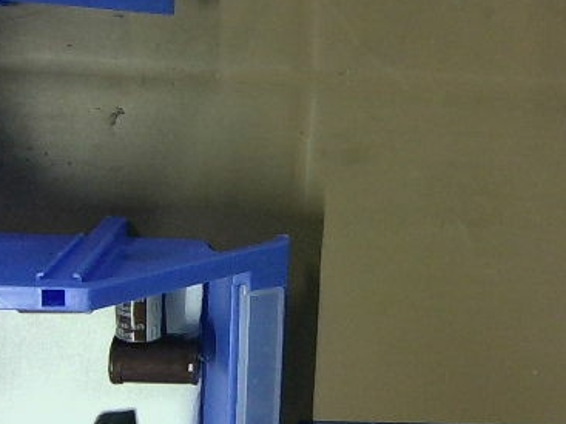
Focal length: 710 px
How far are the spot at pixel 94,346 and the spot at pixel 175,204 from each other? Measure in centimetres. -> about 10.2cm
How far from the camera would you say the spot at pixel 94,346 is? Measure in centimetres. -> about 46.0cm
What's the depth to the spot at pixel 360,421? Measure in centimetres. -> about 49.9cm
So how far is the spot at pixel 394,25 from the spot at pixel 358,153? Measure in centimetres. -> about 8.3cm
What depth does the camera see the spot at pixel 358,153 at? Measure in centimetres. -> about 45.5cm
